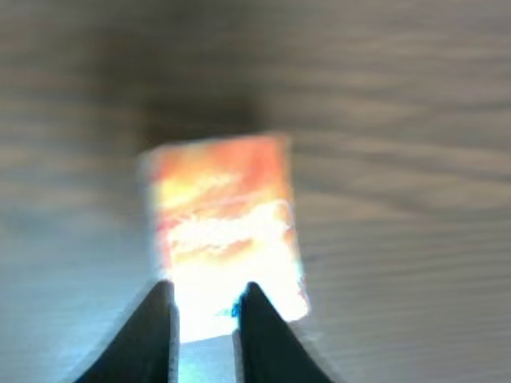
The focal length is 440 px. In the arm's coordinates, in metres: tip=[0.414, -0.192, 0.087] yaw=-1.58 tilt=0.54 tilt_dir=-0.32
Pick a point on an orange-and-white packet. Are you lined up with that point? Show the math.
Orange-and-white packet: pixel (219, 189)
Where the gripper would land: (169, 252)
Error right in the image ≈ 0.019 m
Error up in the image ≈ 0.022 m
Image right, in the arm's axes = (cos(yaw), sin(yaw)) = (cos(-1.58), sin(-1.58)) = (-0.009, -1.000)
Image up, in the arm's axes = (-sin(yaw), cos(yaw)) = (1.000, -0.009)
Move = error right × image right + error up × image up = 0.019 × (-0.009, -1.000) + 0.022 × (1.000, -0.009) = (0.022, -0.019) m
Target = tip + move = (0.414, -0.192) + (0.022, -0.019) = (0.436, -0.211) m
Distance to move = √(0.022² + (-0.019)²) = 0.029 m
Lined up (within 0.02 m)? 0.029 ≥ 0.02, so no
